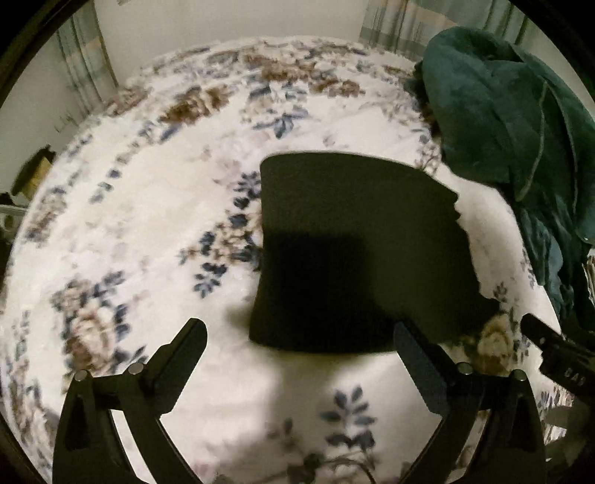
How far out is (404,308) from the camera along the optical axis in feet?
0.736

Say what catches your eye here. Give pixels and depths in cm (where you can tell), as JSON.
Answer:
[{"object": "white floral bedspread", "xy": [148, 231]}, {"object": "black folded garment", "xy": [356, 253], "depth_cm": 24.5}]

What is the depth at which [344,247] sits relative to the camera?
0.247 metres

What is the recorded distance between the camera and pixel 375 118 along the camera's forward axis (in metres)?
0.348

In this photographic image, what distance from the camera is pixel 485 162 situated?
26.9 cm

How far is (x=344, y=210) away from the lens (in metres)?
0.266

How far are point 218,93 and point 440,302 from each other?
1.746 feet

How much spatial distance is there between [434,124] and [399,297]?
0.396 meters

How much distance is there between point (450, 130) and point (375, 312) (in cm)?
33.9

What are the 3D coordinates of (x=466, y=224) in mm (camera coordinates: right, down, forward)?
(253, -44, 276)

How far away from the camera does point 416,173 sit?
29.9 cm

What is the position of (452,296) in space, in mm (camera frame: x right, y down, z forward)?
(189, 53, 233)

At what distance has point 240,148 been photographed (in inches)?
11.85

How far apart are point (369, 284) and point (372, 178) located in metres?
0.148

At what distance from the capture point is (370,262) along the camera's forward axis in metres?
0.242
